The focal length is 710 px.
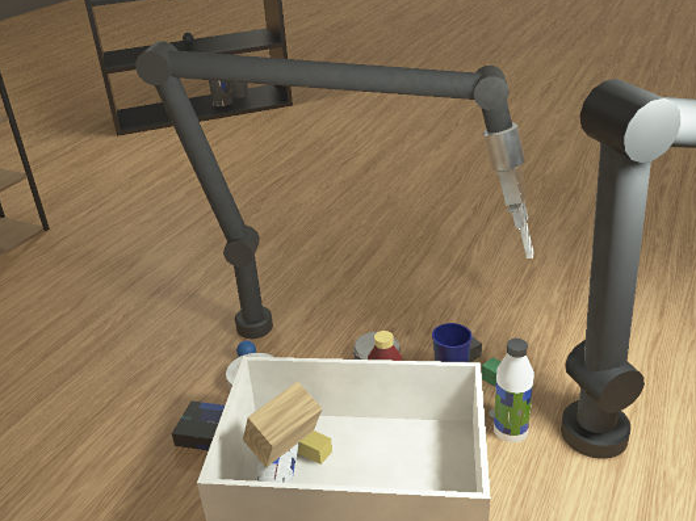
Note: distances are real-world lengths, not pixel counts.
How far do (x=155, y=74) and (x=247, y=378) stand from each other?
51.3 cm

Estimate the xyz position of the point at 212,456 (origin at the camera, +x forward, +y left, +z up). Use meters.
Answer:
(0.982, 0.187, -0.270)

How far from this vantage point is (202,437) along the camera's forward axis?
3.734 feet

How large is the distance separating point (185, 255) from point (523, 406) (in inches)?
36.05

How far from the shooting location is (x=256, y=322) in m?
1.384

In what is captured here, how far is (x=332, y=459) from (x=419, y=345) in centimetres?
31.8

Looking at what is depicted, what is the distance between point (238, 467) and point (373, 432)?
0.223 meters

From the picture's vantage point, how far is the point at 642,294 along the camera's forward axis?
144.5 centimetres

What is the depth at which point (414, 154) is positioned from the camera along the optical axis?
211.3 centimetres

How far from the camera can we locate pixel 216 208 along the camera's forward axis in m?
1.261

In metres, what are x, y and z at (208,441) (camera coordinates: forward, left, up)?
(1.140, 0.224, -0.290)

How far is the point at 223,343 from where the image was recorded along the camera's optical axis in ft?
4.562

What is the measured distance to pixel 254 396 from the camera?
119.6 cm

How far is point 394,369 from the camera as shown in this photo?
113.0cm

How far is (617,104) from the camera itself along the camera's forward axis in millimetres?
821

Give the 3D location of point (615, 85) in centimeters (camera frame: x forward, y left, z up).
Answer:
(84.4, -31.6, 20.7)
